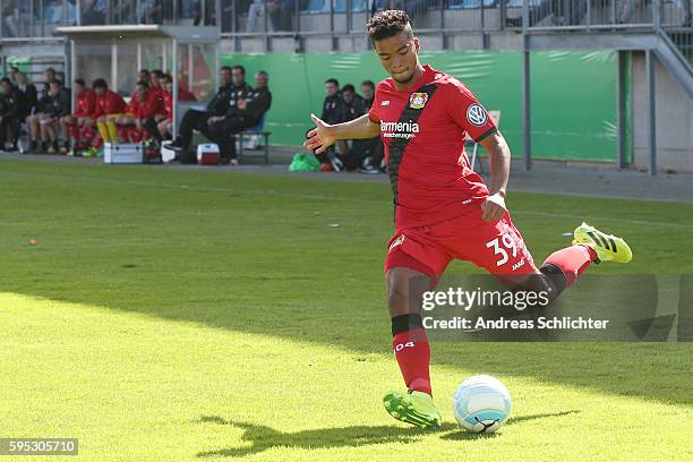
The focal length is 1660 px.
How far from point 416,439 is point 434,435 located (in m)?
0.15

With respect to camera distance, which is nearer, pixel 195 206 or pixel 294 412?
pixel 294 412

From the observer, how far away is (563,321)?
1170 cm

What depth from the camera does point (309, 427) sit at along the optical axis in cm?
767

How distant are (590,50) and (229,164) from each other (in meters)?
8.15

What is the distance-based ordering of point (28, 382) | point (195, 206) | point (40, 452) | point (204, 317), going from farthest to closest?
point (195, 206) → point (204, 317) → point (28, 382) → point (40, 452)

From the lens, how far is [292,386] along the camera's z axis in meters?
8.79

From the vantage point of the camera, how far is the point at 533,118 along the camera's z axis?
31.0 meters

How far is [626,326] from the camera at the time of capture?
1122 cm

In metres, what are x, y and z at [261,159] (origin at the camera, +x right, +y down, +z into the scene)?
(-1.77, -1.49, 34.34)

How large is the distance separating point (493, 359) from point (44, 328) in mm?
3229

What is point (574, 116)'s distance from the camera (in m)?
30.1

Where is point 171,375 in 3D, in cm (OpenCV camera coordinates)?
(-97, 80, 918)

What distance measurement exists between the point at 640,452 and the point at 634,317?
4.75 meters

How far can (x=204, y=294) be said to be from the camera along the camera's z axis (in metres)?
13.0

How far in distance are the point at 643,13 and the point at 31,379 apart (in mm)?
20525

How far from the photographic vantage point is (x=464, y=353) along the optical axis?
32.6 feet

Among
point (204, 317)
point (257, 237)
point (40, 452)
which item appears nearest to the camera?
point (40, 452)

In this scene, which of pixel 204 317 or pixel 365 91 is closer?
pixel 204 317

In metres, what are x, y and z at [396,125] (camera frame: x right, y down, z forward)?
(0.25, -0.53, 8.26)

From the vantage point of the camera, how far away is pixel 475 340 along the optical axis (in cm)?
1045

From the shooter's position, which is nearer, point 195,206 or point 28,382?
point 28,382

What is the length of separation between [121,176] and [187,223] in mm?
9922
